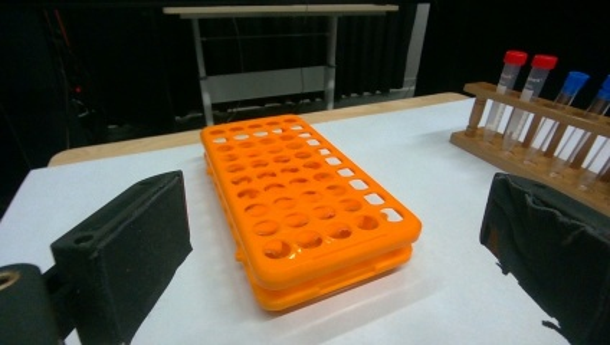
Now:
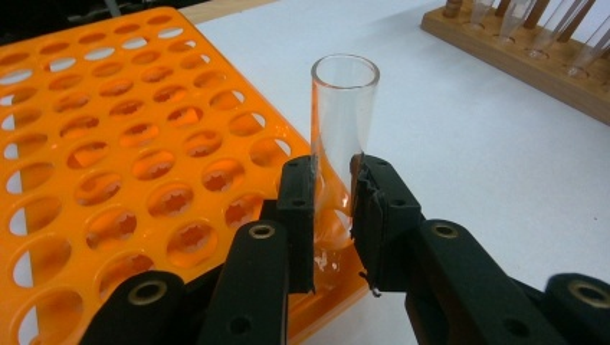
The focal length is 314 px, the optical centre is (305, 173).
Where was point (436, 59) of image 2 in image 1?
[459, 161]
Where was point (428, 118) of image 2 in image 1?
[450, 192]
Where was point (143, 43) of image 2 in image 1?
[283, 131]
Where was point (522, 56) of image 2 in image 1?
[518, 163]
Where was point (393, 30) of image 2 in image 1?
[430, 141]
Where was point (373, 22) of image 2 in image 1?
[416, 135]
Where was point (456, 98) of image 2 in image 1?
[471, 184]
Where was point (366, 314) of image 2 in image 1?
[404, 279]
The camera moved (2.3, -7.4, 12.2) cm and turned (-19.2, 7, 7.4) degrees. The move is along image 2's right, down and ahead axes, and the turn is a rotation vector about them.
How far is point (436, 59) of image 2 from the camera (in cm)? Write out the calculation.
Match in image 1: (459, 161)
Lens distortion: small
Without the rotation = (459, 161) rotated by (19.2, -7, -7.4) degrees = (414, 35)
Shift in y = 35 − 59 = -24 px
Pixels from centre = 35 − 173 = -138 px
Depth = (focal length × move down − pixels from centre × move ahead) ÷ shift = (314 × (-7.4) − (-138) × 12.2) ÷ (-24) = (-2323.6 − (-1683.6)) ÷ (-24) = -640 ÷ (-24) = 26.7 cm
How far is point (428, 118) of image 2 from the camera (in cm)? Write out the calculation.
Match in image 1: (450, 192)
Lens distortion: small
Without the rotation = (450, 192) rotated by (19.2, -7, -7.4) degrees = (405, 70)
Shift in y = 70 − 118 = -48 px
Pixels from centre = 70 − 173 = -103 px
Depth = (focal length × move down − pixels from centre × move ahead) ÷ shift = (314 × (-7.4) − (-103) × 12.2) ÷ (-48) = (-2323.6 − (-1256.6)) ÷ (-48) = -1067 ÷ (-48) = 22.2 cm
